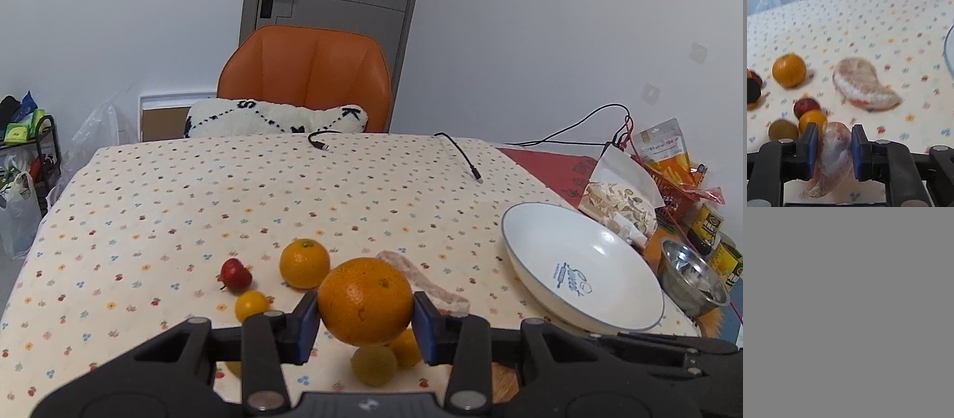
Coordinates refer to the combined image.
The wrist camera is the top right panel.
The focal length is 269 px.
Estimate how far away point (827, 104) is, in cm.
26.4
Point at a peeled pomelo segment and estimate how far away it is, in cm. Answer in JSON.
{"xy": [834, 157], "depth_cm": 11.9}
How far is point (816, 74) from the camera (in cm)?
31.6
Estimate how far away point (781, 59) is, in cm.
30.2
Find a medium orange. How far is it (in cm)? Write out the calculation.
Location: (789, 70)
Edge pixels: (774, 79), (805, 63)
Span in pixels = √((805 - 774)² + (79 - 63)²) = 35 px
True span ≈ 4.0 cm
Depth = focal length · true span / span in pixels = 269 · 4.0 / 35 = 30.7 cm
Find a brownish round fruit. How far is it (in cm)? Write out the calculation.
Location: (783, 129)
Edge pixels: (768, 129), (798, 129)
Span in pixels = 798 - 768 = 30 px
True span ≈ 2.5 cm
Depth = focal length · true span / span in pixels = 269 · 2.5 / 30 = 22.4 cm
